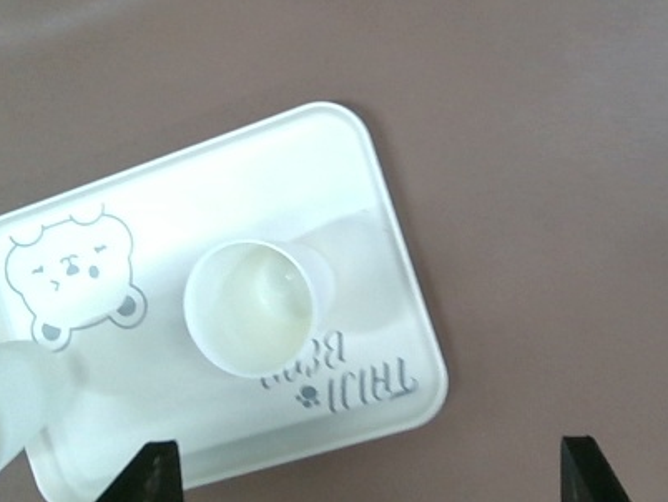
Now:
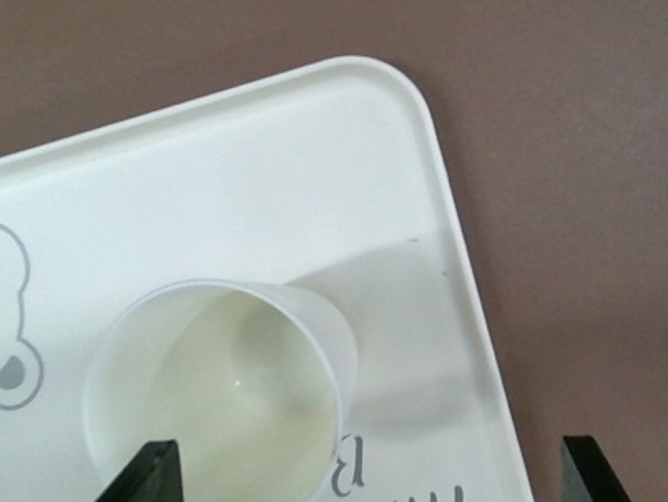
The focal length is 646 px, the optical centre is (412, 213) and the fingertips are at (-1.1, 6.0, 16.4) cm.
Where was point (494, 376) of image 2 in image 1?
[415, 291]
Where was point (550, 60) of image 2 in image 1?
[443, 95]
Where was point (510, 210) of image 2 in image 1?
[422, 188]
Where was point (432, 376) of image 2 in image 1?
[380, 293]
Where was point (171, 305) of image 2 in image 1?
[224, 256]
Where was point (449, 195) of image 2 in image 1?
[382, 183]
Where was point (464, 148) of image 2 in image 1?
[393, 152]
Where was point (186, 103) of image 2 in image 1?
[221, 136]
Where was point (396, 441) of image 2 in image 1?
[361, 333]
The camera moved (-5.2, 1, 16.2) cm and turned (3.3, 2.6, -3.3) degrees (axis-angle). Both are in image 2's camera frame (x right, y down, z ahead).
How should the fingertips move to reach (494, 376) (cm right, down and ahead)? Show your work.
In image 1: (415, 291)
Lens distortion: small
Corrected for the turn = (415, 291) rotated by (-3.3, -2.6, 3.3) degrees = (380, 328)
Shift in x = 380 - 494 = -114 px
Pixels from centre = 380 - 412 = -32 px
Depth = (focal length × move right - pixels from centre × move ahead) / shift = (646 × (-5.2) - (-32) × 16.2) / (-114) = (-3359.2 - (-518.4)) / (-114) = -2840.8 / (-114) = 24.9 cm
Right of the camera = (x - centre x) × depth / focal length = (494 - 412) × 24.9 / 646 = 3.2 cm
Down from the camera = (y - centre y) × depth / focal length = (376 - 213) × 24.9 / 646 = 6.3 cm
Offset = (right, down, depth) - fingertips = (3.2, 6.3, 24.9) - (-1.1, 6.0, 16.4) = (4.3, 0.3, 8.5) cm
Is that point where the fingertips would close? no
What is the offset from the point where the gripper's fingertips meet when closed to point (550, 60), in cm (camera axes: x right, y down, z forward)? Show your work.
In image 1: (443, 95)
Lens distortion: small
Corrected for the turn = (443, 95) rotated by (-3.3, -2.6, 3.3) degrees = (419, 134)
Shift in x = 419 - 550 = -131 px
Pixels from centre = 419 - 412 = 7 px
Depth = (focal length × move right - pixels from centre × move ahead) / shift = (646 × (-5.2) - 7 × 16.2) / (-131) = (-3359.2 - 113.4) / (-131) = -3472.6 / (-131) = 26.5 cm
Right of the camera = (x - centre x) × depth / focal length = (550 - 412) × 26.5 / 646 = 5.7 cm
Down from the camera = (y - centre y) × depth / focal length = (60 - 213) × 26.5 / 646 = -6.3 cm
Offset = (right, down, depth) - fingertips = (5.7, -6.3, 26.5) - (-1.1, 6.0, 16.4) = (6.8, -12.3, 10.1) cm
Is that point where the fingertips would close? no
